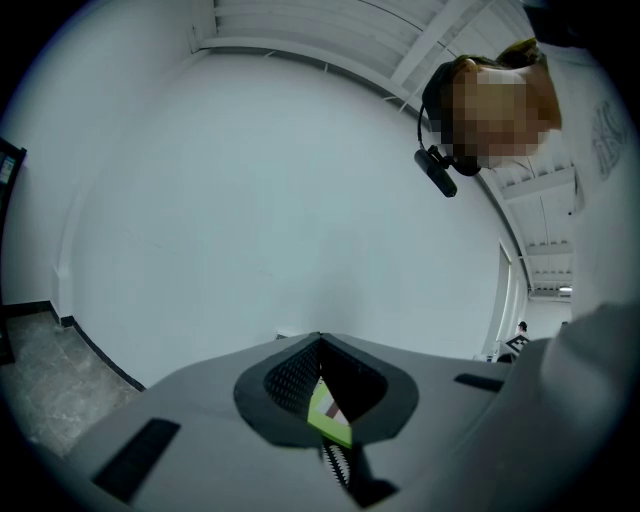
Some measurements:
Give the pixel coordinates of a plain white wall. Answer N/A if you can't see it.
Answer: <250, 199>
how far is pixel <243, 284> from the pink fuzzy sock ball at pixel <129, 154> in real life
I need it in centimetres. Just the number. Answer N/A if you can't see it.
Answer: N/A
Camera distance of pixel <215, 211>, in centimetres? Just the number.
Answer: 57.9
